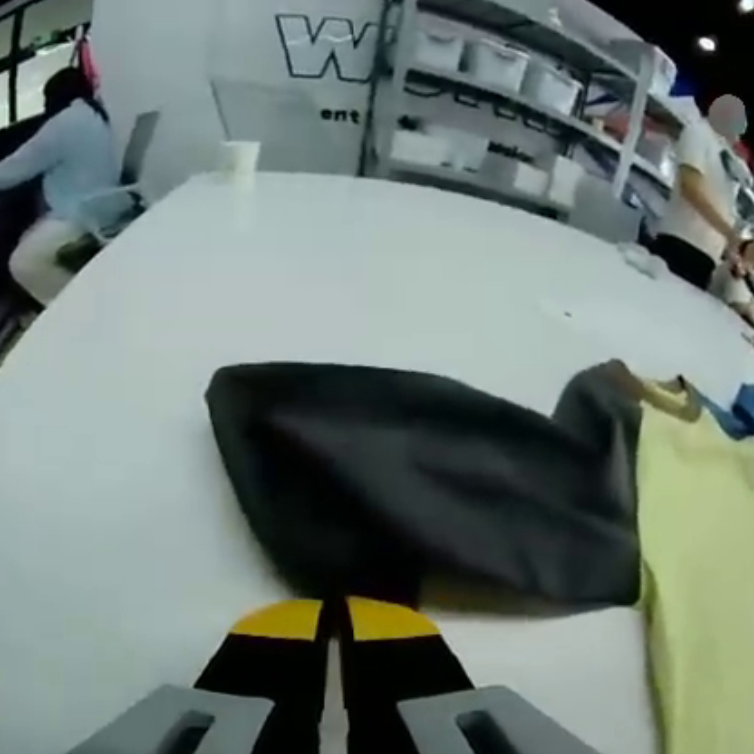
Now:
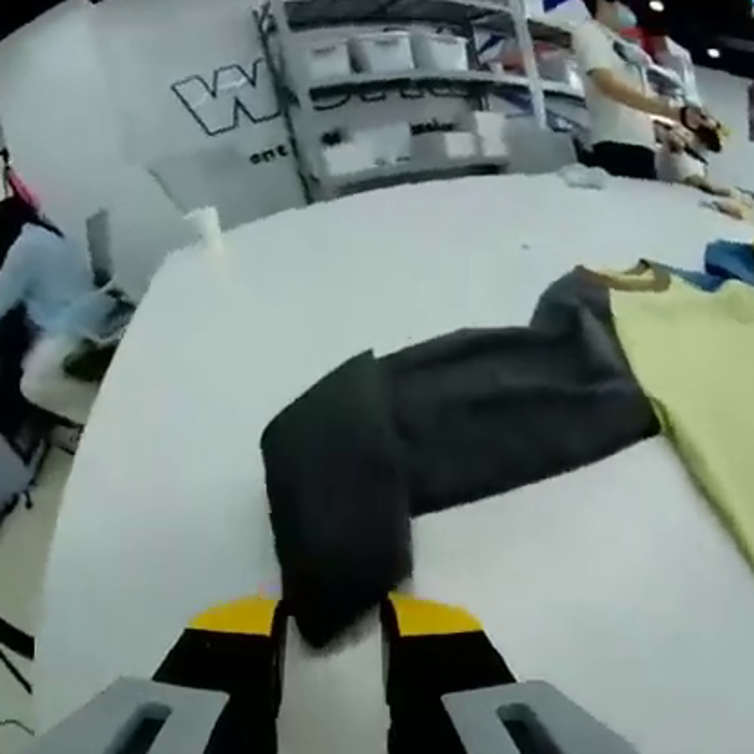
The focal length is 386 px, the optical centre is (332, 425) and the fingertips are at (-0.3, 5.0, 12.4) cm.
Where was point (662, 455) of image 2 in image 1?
[628, 627]
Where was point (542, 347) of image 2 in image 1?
[552, 444]
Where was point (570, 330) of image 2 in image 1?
[597, 445]
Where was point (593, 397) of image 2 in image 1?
[584, 529]
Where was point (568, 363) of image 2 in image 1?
[570, 473]
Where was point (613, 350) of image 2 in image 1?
[628, 484]
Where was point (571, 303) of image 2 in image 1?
[606, 410]
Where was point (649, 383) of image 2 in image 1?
[649, 536]
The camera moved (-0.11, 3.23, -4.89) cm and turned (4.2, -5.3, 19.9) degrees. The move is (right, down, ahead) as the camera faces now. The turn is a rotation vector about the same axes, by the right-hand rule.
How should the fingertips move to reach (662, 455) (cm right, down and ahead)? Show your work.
In image 1: (628, 627)
Lens distortion: too large to triangulate
Depth by eye: about 14.9 cm
Right of the camera: about 17.7 cm
Down from the camera: about 1.6 cm
Offset = (right, down, depth) - fingertips = (17.7, 1.6, 14.9) - (-0.3, 5.0, 12.4) = (18.0, -3.4, 2.5) cm
Between the fingers? no
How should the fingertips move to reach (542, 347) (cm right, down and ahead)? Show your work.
In image 1: (552, 444)
Lens distortion: noticeable, but triangulation still works here
Without the rotation = (552, 444) rotated by (-4.2, 5.3, -19.9) degrees = (599, 387)
Shift in x = 599 - 542 = 57 px
Pixels from centre = 599 - 332 = 267 px
Depth = (focal length * move right - pixels from centre * move ahead) / shift = (386 * (-0.11) - 267 * (-4.89)) / 57 = (-42.46 - (-1305.63)) / 57 = 1263.17 / 57 = 22.2 cm
Right of the camera: about 13.8 cm
Down from the camera: about -5.1 cm
Offset = (right, down, depth) - fingertips = (13.8, -5.1, 22.2) - (-0.3, 5.0, 12.4) = (14.1, -10.1, 9.8) cm
Between the fingers? no
